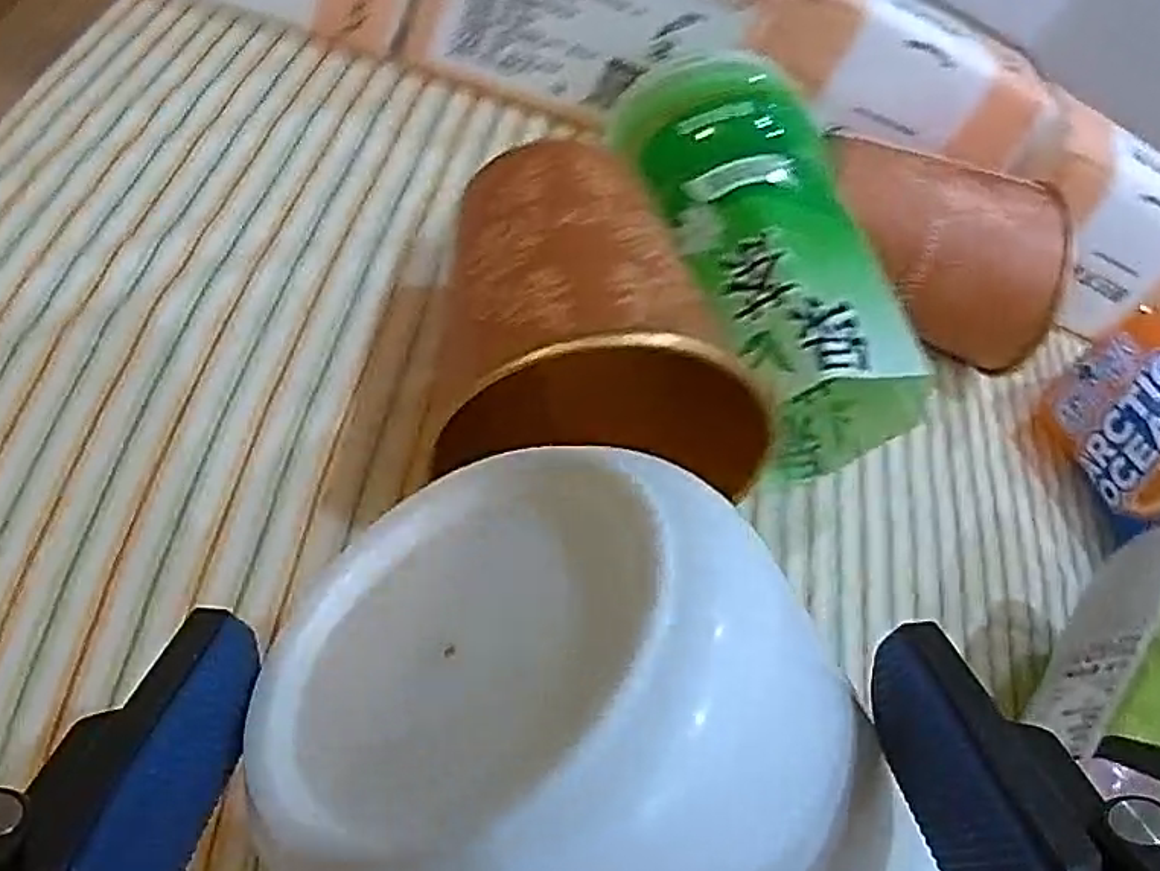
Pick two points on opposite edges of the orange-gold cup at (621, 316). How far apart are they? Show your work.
True size ≈ 5.7 cm
Edges: (448, 304), (718, 323)
Apparent size = sqrt((718 - 448)^2 + (323 - 304)^2) = 271 px
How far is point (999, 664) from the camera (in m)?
0.247
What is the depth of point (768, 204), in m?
0.239
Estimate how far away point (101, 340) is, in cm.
20.8
